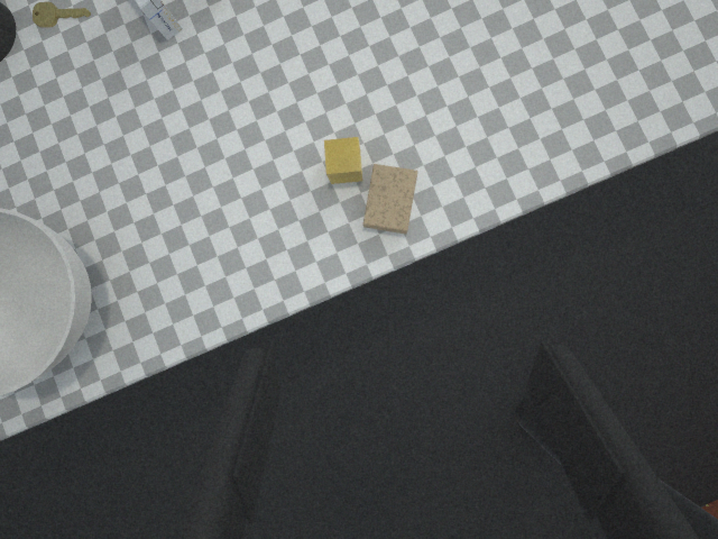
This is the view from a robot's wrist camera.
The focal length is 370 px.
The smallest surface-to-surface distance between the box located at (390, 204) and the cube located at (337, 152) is 0.8 centimetres.
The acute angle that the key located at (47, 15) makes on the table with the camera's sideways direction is 1 degree.
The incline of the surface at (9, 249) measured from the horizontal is 46 degrees.
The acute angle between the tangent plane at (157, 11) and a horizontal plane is 90 degrees.
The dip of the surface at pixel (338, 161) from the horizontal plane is 0 degrees.
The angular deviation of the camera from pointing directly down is 5 degrees.
